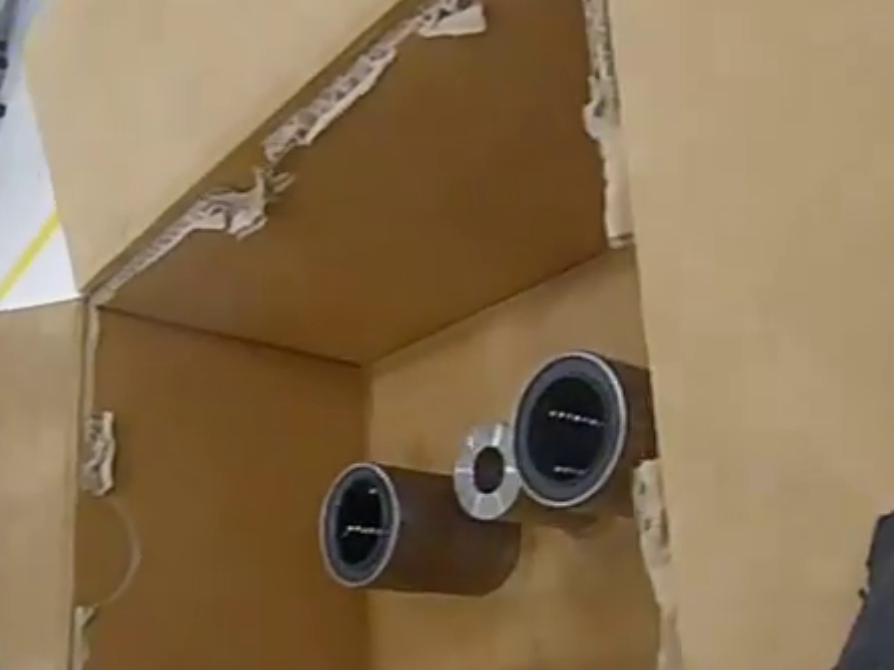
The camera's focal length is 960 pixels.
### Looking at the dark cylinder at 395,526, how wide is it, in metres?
roughly 0.048 metres

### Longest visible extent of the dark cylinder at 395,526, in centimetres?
Probably 8.5 centimetres.

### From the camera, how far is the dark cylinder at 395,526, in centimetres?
Its depth is about 36.8 centimetres.

